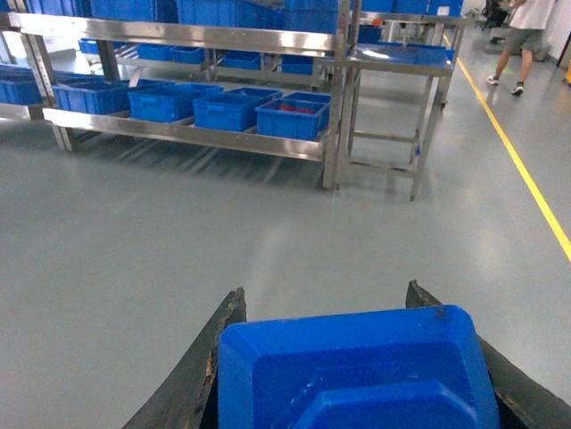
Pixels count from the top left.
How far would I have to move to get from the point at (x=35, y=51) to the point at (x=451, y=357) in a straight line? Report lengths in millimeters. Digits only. 2890
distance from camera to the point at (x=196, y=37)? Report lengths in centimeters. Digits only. 181.9
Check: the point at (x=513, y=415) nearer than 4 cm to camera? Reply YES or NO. NO.
